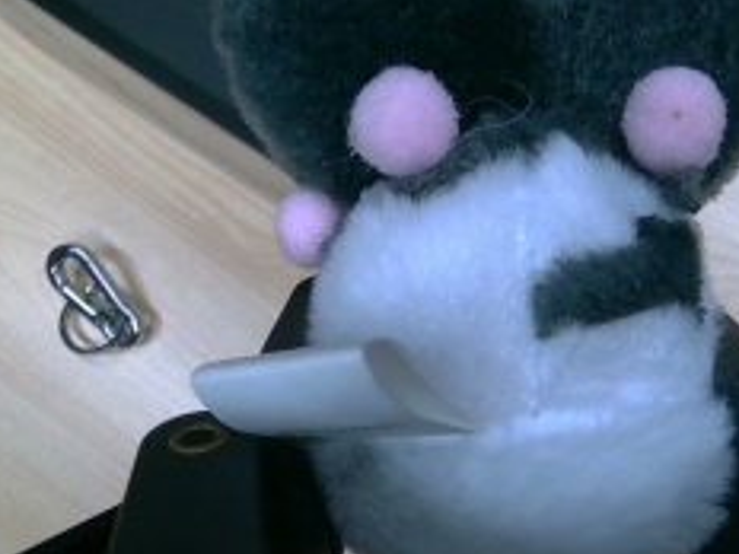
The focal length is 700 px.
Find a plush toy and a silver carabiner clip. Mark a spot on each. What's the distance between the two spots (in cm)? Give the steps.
Plush toy: at (457, 20), depth ≈ 6.0 cm
Silver carabiner clip: at (81, 284), depth ≈ 28.5 cm
Difference in the image plane ≈ 14.9 cm
Depth difference = 28.5 - 6.0 = 22.5 cm
Total distance = √(difference in the image plane² + depth difference²) = √(14.9² + 22.5²) = 27.0 cm
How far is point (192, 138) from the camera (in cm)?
28.6
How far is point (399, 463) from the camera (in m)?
0.064
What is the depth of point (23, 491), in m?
0.282
